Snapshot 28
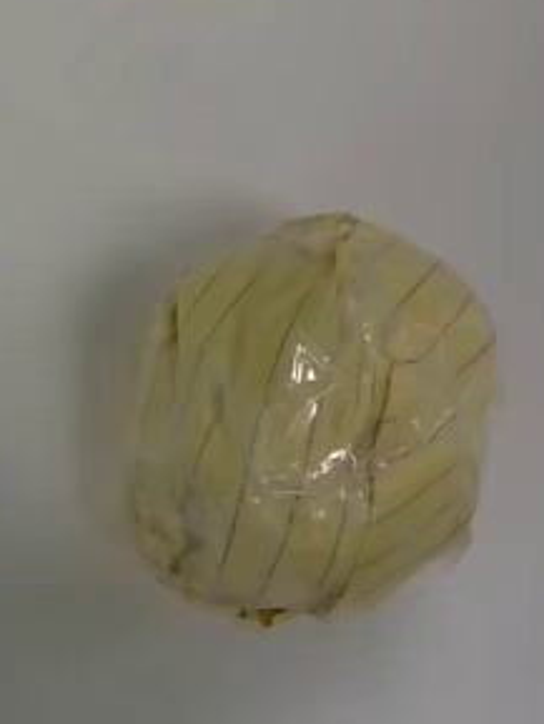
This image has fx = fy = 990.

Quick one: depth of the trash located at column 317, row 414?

14.4 cm.

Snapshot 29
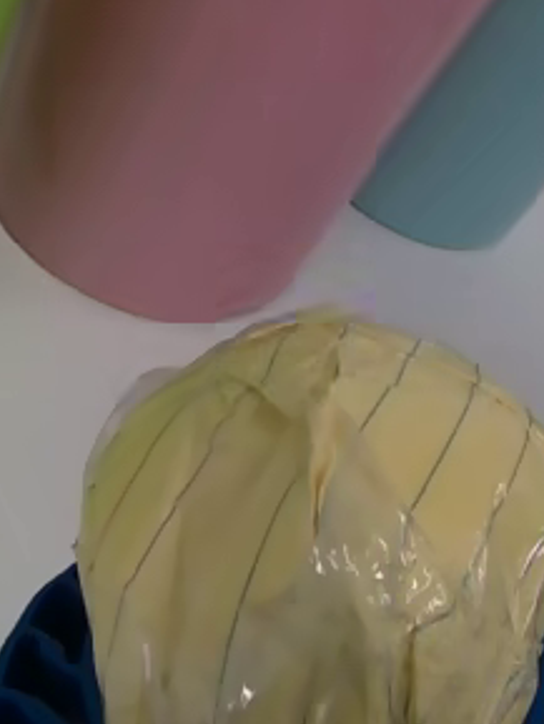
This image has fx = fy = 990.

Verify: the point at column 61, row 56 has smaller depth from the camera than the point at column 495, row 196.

Yes.

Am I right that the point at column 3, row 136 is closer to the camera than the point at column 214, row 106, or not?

No.

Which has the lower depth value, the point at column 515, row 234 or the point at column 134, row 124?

The point at column 134, row 124.

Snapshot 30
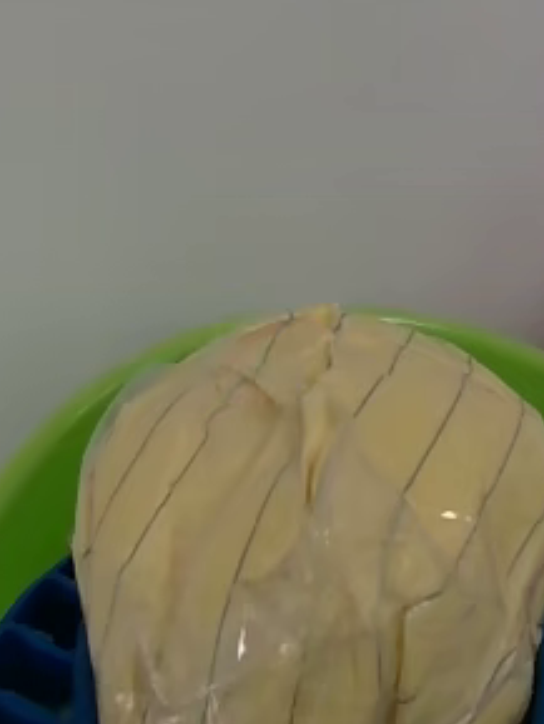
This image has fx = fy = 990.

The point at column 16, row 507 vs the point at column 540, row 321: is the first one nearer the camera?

Yes.

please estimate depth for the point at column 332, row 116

29.6 cm.

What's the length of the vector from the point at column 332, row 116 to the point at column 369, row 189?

3.4 cm.

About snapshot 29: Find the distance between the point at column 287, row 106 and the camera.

31.7 cm.

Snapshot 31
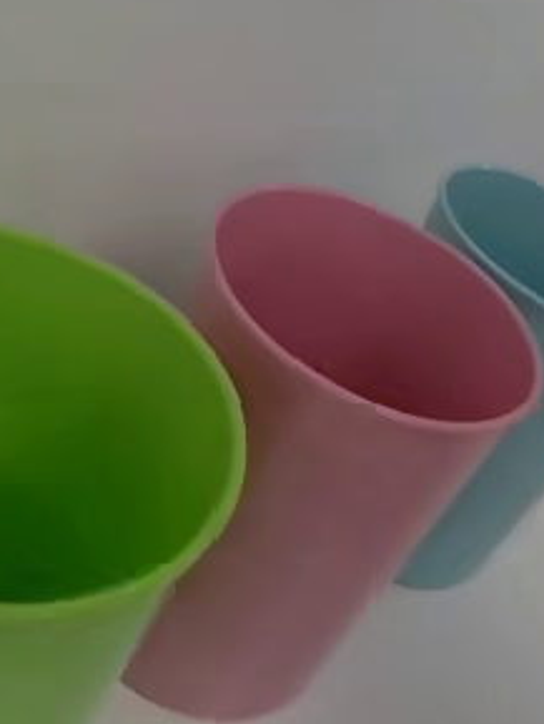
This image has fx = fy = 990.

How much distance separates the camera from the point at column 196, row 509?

33.3 cm.

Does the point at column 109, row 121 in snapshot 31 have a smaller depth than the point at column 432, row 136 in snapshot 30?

No.

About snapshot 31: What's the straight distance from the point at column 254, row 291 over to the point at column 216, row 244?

9.7 cm.

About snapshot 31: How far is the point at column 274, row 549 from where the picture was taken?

43.6 cm.

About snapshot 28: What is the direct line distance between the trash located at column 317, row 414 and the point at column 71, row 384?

6.5 cm.

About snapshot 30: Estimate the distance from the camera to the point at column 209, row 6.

25.7 cm.

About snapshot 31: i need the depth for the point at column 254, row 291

51.6 cm.

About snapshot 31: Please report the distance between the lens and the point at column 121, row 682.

51.3 cm.

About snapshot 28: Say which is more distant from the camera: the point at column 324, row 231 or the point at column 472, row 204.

The point at column 472, row 204.

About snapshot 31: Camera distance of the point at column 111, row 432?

40.3 cm.

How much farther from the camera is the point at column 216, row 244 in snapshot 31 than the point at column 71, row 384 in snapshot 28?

23.0 cm.

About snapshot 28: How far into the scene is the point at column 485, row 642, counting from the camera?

20.6 cm.

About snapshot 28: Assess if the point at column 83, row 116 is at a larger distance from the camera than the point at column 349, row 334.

Yes.

